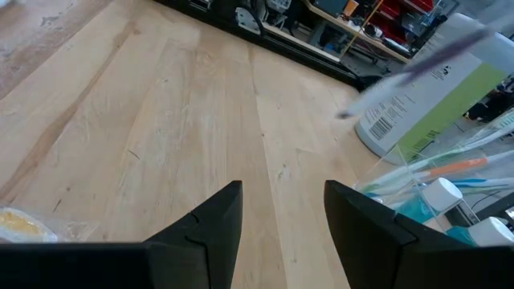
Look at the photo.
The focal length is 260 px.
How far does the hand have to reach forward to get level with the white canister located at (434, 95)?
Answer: 0.259 m
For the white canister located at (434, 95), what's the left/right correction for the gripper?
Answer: right by 0.231 m
